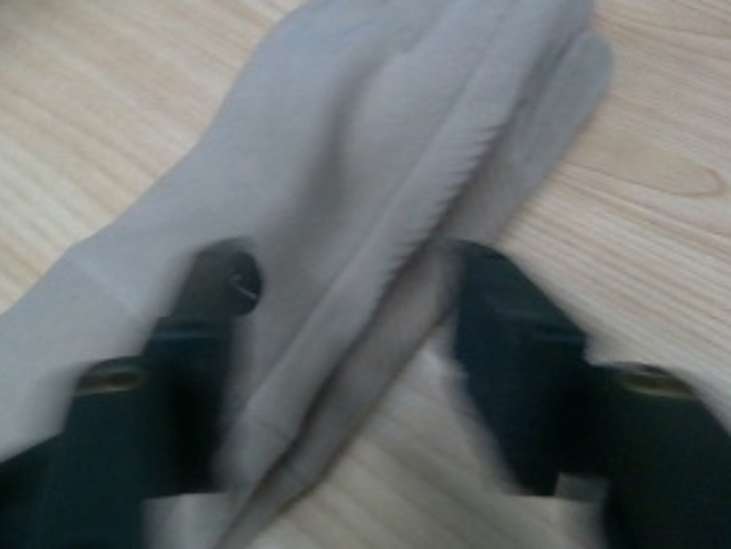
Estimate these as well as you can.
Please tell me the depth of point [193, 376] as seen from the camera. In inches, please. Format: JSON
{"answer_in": 2.9}
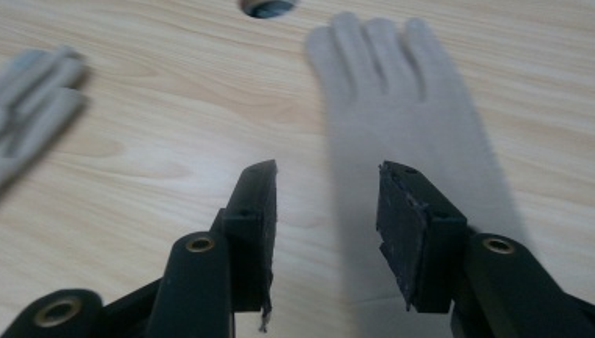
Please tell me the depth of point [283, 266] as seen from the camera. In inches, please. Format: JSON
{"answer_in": 6.5}
